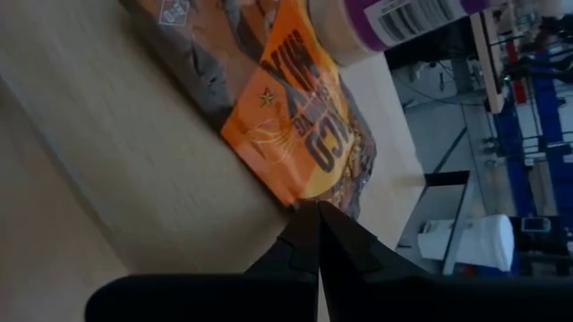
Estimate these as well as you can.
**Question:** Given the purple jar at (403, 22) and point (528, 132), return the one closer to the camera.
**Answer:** The purple jar at (403, 22).

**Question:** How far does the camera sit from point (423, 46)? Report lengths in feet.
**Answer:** 5.7 feet.

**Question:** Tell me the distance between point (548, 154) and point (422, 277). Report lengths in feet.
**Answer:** 13.4 feet.

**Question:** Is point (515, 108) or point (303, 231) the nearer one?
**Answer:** Point (303, 231).

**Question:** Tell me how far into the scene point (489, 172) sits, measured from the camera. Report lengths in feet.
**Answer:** 11.7 feet.

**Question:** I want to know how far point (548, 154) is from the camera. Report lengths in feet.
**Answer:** 10.1 feet.

